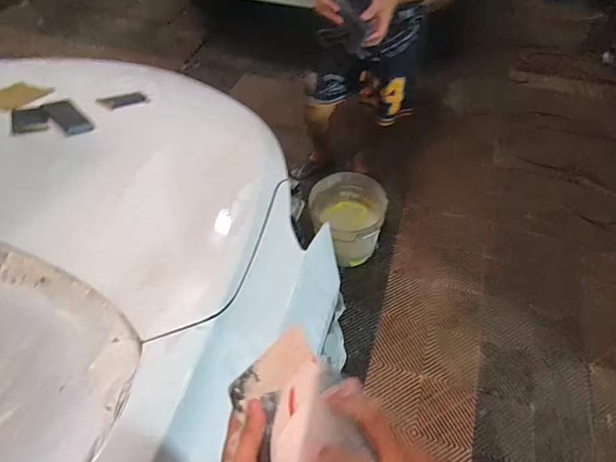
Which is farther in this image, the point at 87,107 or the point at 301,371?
the point at 87,107

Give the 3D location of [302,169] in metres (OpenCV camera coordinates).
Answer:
(-0.013, -0.315, 2.079)

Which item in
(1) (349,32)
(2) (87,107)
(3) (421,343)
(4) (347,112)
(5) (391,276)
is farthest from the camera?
(4) (347,112)

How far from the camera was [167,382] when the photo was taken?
600 millimetres

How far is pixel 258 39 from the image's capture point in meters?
2.341

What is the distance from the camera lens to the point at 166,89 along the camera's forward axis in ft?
4.032

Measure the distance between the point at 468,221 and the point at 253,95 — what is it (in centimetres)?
155.0

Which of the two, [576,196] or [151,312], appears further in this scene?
[576,196]

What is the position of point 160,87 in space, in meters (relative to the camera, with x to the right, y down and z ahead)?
(-0.423, -0.420, 1.232)

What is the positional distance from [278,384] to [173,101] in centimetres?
97.3

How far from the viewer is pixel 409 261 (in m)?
1.864

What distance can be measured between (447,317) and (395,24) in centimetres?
116.2

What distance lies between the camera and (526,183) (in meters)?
2.371

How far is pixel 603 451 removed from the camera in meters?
1.353

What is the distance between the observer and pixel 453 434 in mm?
1424

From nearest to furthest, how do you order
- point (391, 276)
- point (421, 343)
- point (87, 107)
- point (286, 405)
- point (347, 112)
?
1. point (286, 405)
2. point (87, 107)
3. point (421, 343)
4. point (391, 276)
5. point (347, 112)

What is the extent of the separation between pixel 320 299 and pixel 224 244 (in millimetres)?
269

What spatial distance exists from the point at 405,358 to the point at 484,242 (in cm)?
78.1

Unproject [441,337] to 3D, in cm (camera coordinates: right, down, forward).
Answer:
(55.4, 43.6, 164.8)

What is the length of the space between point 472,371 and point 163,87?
1.471 m

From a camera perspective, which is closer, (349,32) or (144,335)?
(144,335)

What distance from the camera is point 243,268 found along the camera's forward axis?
0.781 metres

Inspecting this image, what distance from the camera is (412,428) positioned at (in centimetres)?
145.0
